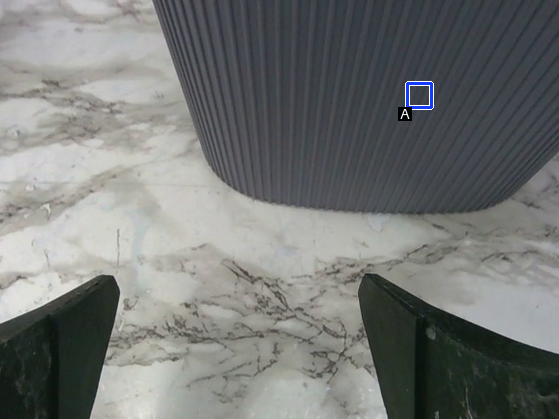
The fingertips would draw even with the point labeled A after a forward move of 5 cm.
